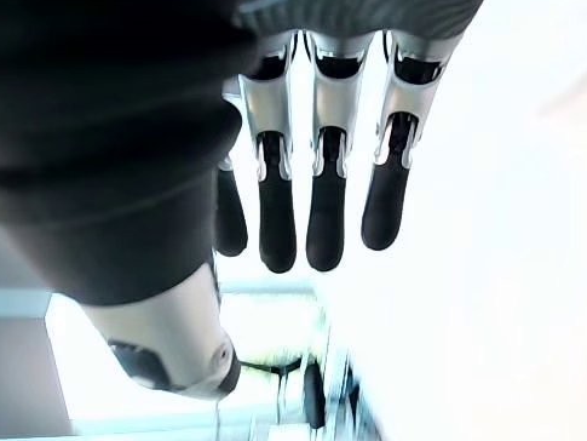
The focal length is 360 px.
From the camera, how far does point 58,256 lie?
6.2 centimetres

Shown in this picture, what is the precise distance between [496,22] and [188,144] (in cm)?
29.9

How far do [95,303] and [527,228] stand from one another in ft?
0.921

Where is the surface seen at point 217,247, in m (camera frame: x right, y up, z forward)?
(-0.033, -0.012, 0.162)

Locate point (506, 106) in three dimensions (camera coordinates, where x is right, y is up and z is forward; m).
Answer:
(0.157, 0.084, 0.269)

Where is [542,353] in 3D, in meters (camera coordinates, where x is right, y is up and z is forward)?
(0.182, -0.097, 0.254)

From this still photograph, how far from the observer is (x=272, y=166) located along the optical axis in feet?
0.502

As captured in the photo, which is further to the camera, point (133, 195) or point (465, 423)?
point (465, 423)

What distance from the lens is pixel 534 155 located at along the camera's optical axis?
24.8cm

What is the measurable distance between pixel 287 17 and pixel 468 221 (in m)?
0.299

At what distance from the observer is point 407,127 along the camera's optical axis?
0.132m

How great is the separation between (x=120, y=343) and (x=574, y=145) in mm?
261

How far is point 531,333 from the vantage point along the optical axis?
0.860ft

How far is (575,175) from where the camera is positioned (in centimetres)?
21.9

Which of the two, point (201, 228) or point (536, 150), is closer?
point (201, 228)

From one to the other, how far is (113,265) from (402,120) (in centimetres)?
10.3

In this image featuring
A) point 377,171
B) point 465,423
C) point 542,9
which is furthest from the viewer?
point 465,423

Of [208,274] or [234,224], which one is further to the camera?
[234,224]

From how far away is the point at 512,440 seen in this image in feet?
0.965

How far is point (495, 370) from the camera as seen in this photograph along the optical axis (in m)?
0.306

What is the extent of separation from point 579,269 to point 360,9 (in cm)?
23.1

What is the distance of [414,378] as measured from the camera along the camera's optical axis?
1.516 feet

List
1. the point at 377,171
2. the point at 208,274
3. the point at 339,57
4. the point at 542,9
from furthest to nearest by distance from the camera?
the point at 542,9 → the point at 377,171 → the point at 339,57 → the point at 208,274
